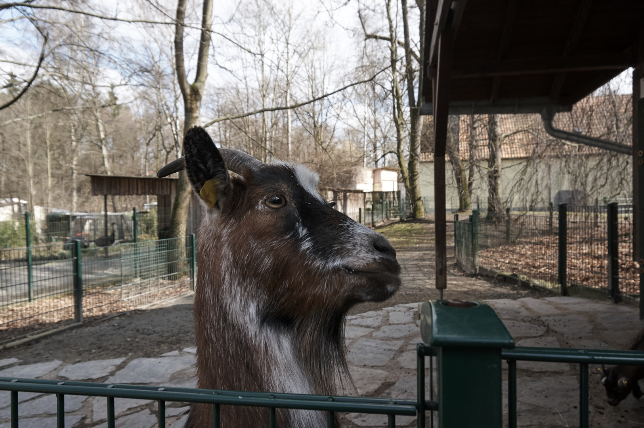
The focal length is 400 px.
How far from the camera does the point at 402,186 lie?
68.0ft

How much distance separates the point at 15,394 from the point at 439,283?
5.19 m

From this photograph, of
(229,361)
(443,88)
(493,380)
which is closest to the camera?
(493,380)

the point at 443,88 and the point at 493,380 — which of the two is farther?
the point at 443,88

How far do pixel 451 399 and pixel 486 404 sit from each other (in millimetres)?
73

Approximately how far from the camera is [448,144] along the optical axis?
1430cm

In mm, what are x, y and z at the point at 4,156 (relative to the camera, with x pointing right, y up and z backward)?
(-19067, 3444, -23969)

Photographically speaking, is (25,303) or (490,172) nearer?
(25,303)

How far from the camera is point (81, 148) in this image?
29125 millimetres

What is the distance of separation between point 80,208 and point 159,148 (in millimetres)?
8374

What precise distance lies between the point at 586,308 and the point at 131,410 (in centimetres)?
571

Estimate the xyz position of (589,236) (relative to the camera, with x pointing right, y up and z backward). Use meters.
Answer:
(4.78, -0.41, -7.12)

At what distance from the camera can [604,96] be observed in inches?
332

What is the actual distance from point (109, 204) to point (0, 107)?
109ft

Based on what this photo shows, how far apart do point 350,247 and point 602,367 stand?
2575 millimetres

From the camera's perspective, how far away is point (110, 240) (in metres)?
17.0

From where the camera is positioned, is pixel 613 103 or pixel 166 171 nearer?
pixel 166 171

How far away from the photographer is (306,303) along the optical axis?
162cm

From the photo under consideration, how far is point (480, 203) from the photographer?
17.4m

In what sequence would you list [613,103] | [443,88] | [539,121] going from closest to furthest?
[443,88] < [613,103] < [539,121]

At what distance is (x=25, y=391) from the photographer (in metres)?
1.07

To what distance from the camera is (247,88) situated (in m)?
23.0

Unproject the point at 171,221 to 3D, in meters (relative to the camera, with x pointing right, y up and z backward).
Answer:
(-3.76, -0.19, -9.92)
